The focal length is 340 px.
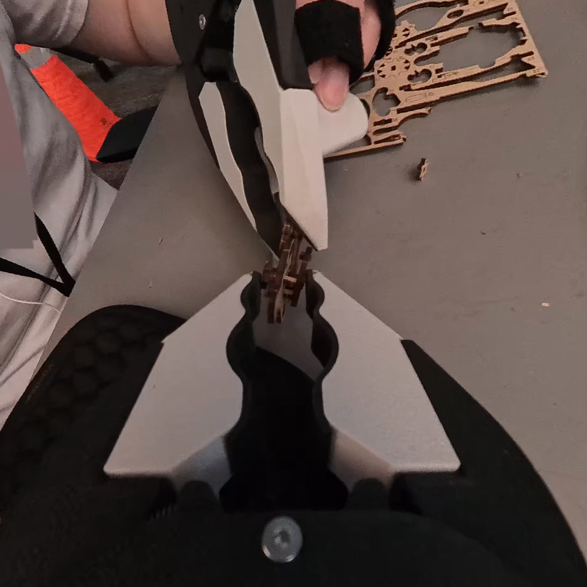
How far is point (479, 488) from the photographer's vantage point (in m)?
0.060

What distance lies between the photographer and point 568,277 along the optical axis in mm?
157

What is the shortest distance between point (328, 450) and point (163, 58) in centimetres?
42.4

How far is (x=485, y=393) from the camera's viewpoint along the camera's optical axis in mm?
144

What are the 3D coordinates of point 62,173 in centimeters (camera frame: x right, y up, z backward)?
(-21.4, 11.0, -31.2)

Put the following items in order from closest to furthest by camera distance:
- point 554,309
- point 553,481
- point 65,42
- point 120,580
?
point 120,580 → point 553,481 → point 554,309 → point 65,42

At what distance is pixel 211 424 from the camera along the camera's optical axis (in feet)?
0.232

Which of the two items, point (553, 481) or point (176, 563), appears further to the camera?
point (553, 481)

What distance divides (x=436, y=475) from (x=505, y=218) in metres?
0.162

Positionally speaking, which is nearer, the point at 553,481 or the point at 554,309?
the point at 553,481

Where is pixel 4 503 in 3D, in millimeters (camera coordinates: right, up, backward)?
(-142, -103, -160)

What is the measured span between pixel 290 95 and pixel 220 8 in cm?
5.6

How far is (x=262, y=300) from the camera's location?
19.5 centimetres

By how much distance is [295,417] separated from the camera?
0.145 metres

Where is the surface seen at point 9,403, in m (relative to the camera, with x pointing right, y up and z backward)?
(-0.255, -0.100, -0.296)

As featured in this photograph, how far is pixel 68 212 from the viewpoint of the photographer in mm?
309

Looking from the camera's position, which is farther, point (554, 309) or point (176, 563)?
point (554, 309)

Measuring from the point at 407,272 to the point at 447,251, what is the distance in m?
0.023

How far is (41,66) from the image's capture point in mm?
1437

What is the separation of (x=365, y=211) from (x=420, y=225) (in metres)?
0.034

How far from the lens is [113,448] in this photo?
0.215ft

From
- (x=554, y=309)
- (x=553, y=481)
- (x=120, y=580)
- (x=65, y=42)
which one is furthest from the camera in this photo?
(x=65, y=42)

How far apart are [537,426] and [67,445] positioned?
0.158 meters
